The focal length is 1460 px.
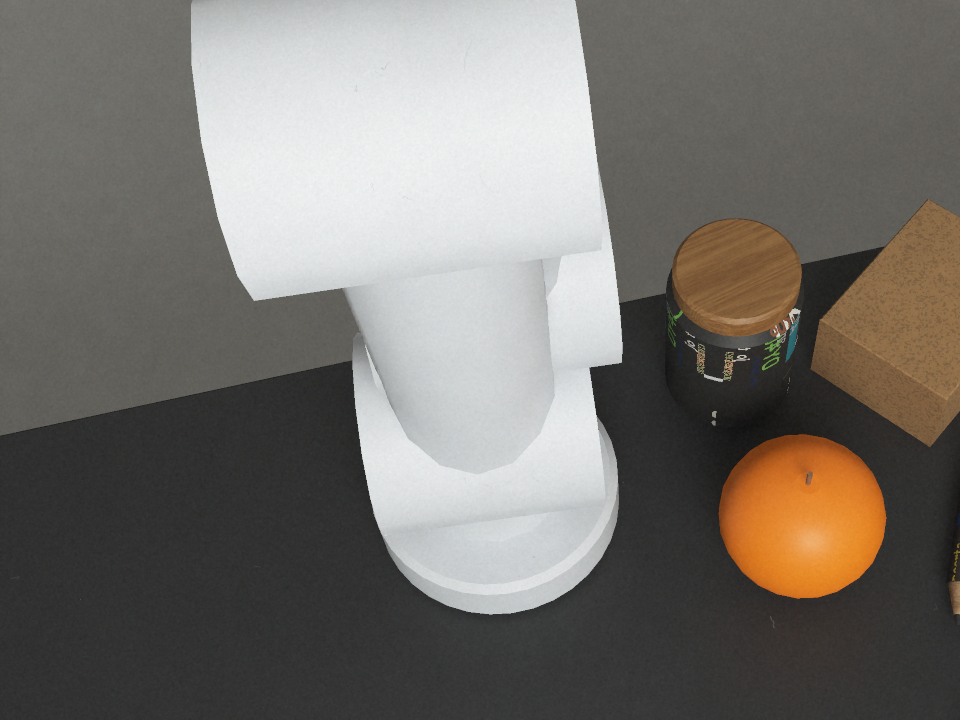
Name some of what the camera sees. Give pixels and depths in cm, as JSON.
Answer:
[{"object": "box", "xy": [901, 328], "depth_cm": 75.6}]

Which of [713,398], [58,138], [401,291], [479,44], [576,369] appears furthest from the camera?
[58,138]

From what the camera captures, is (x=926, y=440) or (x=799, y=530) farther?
(x=926, y=440)

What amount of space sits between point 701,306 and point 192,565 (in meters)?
0.306

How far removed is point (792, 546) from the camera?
690mm

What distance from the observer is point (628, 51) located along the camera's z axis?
190.2 centimetres

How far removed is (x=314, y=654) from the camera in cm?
75.4

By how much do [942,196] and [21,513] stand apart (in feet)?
4.125

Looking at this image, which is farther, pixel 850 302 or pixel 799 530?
pixel 850 302

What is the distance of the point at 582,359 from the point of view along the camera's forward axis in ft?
2.067

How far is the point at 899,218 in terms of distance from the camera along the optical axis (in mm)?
1728

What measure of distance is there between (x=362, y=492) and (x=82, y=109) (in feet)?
4.279

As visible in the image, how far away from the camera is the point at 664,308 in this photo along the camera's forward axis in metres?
0.839

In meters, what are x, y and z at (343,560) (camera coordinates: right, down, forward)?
(-0.073, 0.107, 0.780)

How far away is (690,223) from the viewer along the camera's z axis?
1.754 meters

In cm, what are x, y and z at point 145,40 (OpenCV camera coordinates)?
(-45.8, -43.8, 200.0)

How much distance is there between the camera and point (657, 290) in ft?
5.612

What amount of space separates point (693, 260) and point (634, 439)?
12.1 cm
